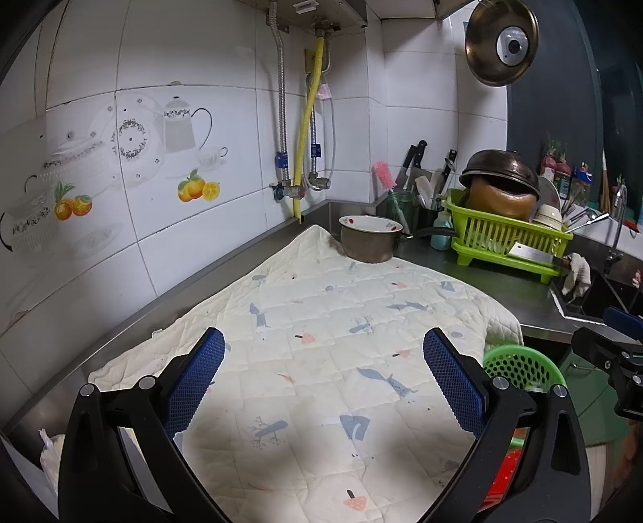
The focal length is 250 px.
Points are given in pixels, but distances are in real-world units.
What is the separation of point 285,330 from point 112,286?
1.062 ft

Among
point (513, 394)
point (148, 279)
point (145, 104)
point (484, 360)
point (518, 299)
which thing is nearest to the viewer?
point (513, 394)

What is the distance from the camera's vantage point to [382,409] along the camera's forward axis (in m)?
0.301

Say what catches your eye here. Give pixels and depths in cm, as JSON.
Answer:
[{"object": "quilted cream cloth", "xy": [322, 362], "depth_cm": 38.7}]

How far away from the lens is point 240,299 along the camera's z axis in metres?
0.512

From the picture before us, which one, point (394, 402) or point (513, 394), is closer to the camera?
point (513, 394)

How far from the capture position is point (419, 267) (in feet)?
2.121

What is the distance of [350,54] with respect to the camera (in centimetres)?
57.5

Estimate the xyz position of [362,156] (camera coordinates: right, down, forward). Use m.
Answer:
(0.123, -0.330, 0.738)

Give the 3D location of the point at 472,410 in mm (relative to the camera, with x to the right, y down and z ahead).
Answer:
(50, 51, 61)

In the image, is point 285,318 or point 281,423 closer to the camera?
point 281,423

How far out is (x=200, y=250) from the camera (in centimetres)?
44.1

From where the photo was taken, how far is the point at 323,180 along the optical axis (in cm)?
68.0

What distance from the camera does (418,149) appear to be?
823mm

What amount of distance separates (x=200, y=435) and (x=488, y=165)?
837 millimetres

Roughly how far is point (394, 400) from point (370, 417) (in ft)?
0.148

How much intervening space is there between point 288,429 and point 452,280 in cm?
52.1

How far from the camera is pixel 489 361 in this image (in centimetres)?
44.2
